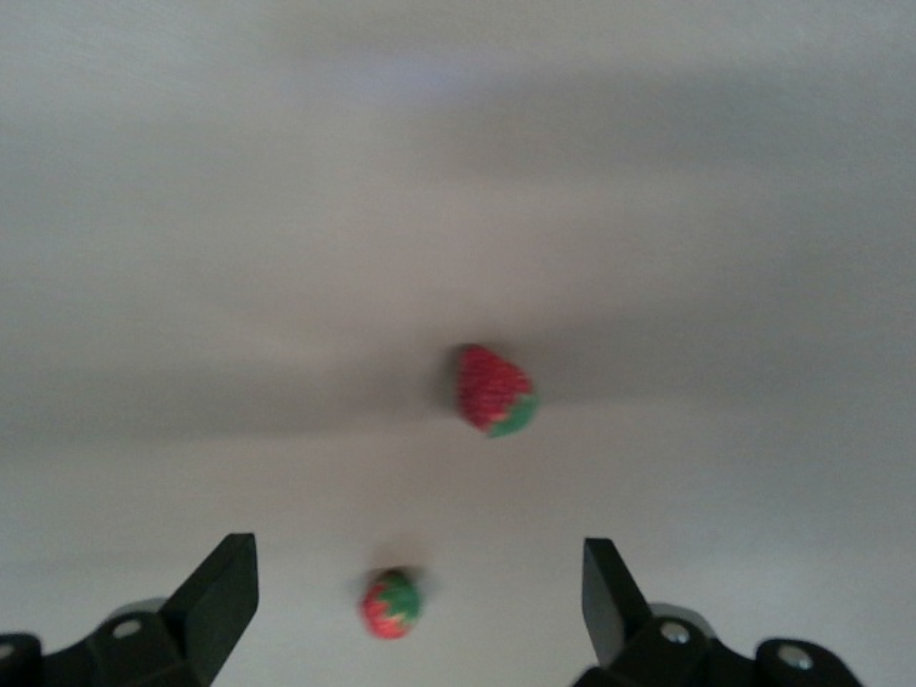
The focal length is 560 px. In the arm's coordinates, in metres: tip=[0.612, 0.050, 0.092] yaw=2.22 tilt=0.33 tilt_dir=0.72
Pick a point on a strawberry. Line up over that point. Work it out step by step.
Strawberry: at (497, 400)
Spot straight below the gripper: (429, 386)
Gap right in the image ≈ 0.028 m
Gap up in the image ≈ 0.006 m (measured in the arm's xy plane; from this camera angle, the point appears below the landing spot)
Image right, in the arm's axes = (cos(yaw), sin(yaw)) = (cos(2.22), sin(2.22)) = (-0.605, 0.797)
Image up, in the arm's axes = (-sin(yaw), cos(yaw)) = (-0.797, -0.605)
Move = gap right × image right + gap up × image up = 0.028 × (-0.605, 0.797) + 0.006 × (-0.797, -0.605) = (-0.022, 0.019) m
Goal = tip + move = (0.612, 0.050) + (-0.022, 0.019) = (0.590, 0.069) m
Length of the move = √((-0.022)² + 0.019²) = 0.029 m
Lined up before moving (within 0.02 m)? 0.029 ≥ 0.02, so no
